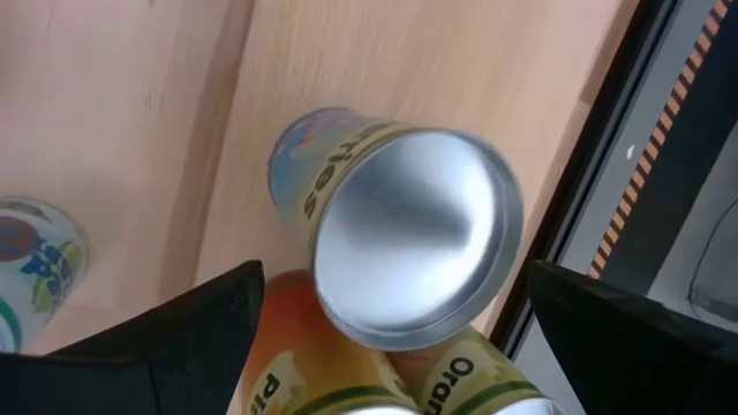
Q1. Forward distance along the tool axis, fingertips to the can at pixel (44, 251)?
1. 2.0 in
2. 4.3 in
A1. 1.

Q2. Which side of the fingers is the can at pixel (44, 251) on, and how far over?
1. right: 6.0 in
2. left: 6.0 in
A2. 2.

